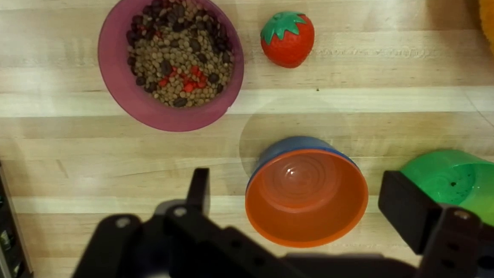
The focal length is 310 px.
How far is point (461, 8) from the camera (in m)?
0.275
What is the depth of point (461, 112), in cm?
32.0
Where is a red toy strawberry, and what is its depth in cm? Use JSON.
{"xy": [290, 48], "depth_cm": 25.3}
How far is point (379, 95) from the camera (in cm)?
31.2
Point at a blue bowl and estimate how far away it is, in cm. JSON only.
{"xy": [292, 143], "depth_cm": 31.0}
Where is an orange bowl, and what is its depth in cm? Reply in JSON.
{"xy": [306, 226], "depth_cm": 34.5}
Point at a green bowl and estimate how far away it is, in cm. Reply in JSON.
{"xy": [438, 171], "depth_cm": 30.9}
